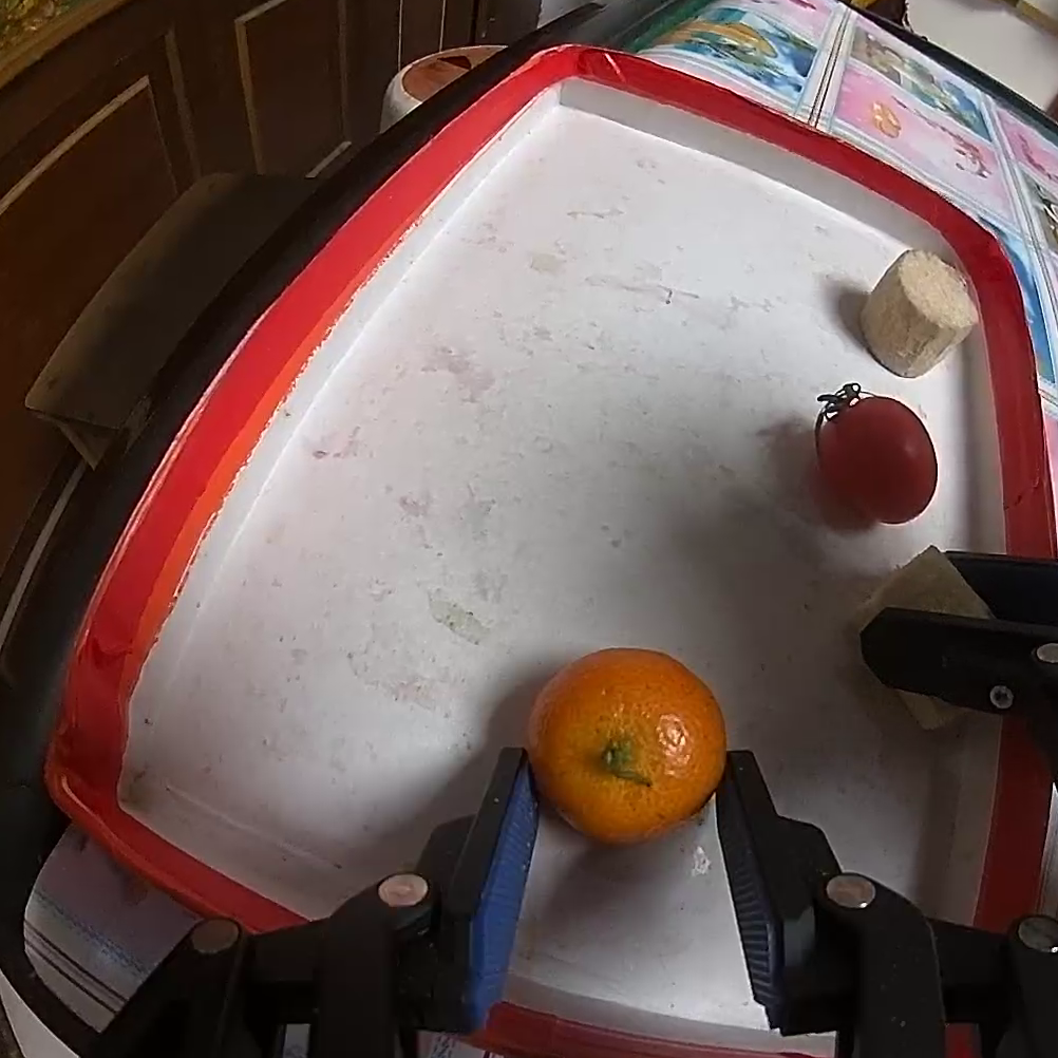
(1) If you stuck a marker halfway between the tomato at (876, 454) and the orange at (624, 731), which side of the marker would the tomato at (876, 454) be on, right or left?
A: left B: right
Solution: B
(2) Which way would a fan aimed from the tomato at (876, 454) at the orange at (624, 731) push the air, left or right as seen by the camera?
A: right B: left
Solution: B
